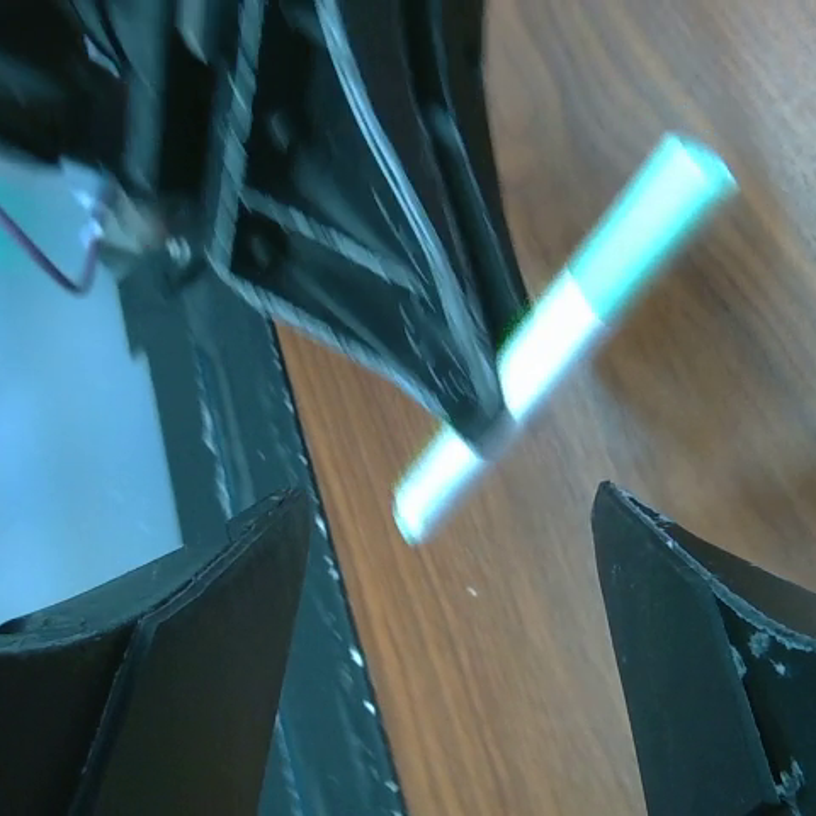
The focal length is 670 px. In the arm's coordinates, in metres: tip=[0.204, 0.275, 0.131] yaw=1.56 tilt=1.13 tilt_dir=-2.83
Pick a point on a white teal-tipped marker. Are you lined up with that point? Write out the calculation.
White teal-tipped marker: at (682, 182)
Spot straight below the gripper: (469, 500)
Gap right in the picture ~ 0.060 m
Gap up in the picture ~ 0.048 m
Picture right, in the arm's axes = (cos(yaw), sin(yaw)) = (cos(1.56), sin(1.56)) = (0.011, 1.000)
Picture up, in the arm's axes = (-sin(yaw), cos(yaw)) = (-1.000, 0.011)
Move = gap right * picture right + gap up * picture up = 0.060 * (0.011, 1.000) + 0.048 * (-1.000, 0.011) = (-0.047, 0.061) m
New position = tip + move = (0.204, 0.275) + (-0.047, 0.061) = (0.157, 0.336) m
Distance to move = sqrt((-0.047)**2 + 0.061**2) = 0.077 m
Lined up (within 0.02 m)? 0.077 >= 0.02, so no
